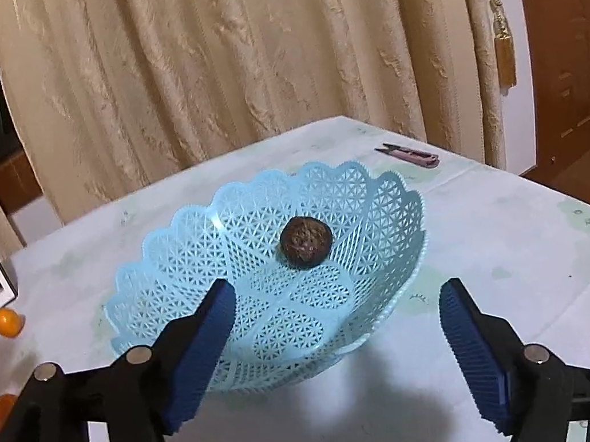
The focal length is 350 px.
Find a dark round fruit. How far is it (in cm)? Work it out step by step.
Pixel: (304, 239)
Endpoints: (280, 242), (332, 242)
Span in the image = 332 − 280 = 52 px
Real span ≈ 3.9 cm
Depth = focal length × real span / span in the image = 350 × 3.9 / 52 = 26.2 cm
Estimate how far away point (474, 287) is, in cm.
20.2
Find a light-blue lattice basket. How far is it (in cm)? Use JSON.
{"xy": [298, 321], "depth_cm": 21.4}
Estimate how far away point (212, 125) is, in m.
0.756
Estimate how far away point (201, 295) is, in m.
0.250
